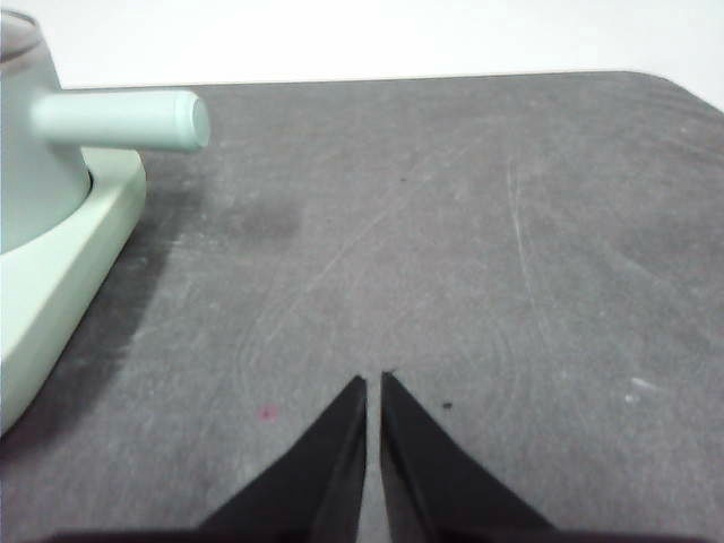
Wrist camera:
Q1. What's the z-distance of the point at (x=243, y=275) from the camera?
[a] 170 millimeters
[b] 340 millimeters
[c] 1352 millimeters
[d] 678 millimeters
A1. [b]

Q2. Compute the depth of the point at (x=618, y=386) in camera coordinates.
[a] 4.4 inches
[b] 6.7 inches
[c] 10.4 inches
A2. [c]

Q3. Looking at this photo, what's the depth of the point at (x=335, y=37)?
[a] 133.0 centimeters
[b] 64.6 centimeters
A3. [b]

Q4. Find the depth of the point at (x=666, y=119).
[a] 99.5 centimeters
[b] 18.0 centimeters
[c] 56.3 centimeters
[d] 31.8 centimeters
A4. [c]

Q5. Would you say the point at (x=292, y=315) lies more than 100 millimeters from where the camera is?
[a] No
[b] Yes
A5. [b]

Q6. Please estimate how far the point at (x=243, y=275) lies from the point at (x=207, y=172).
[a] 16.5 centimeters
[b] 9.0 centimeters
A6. [a]

